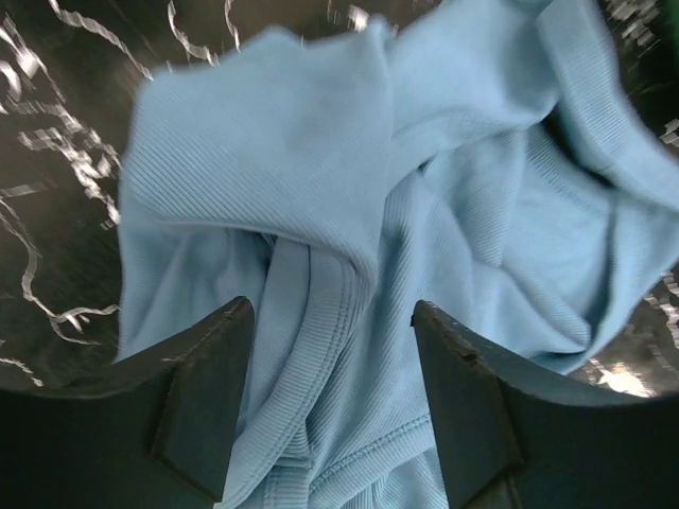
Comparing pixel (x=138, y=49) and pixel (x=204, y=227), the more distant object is pixel (x=138, y=49).
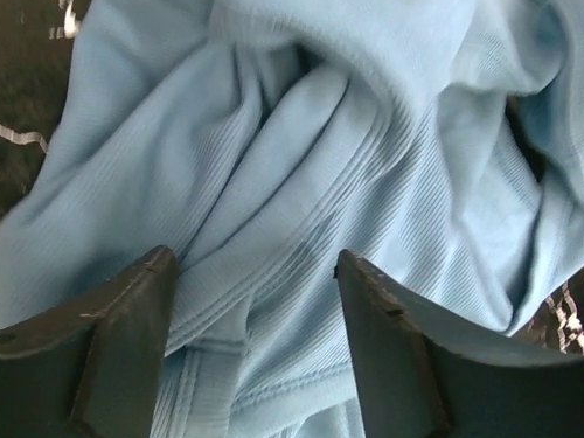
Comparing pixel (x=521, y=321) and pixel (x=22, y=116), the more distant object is pixel (x=521, y=321).
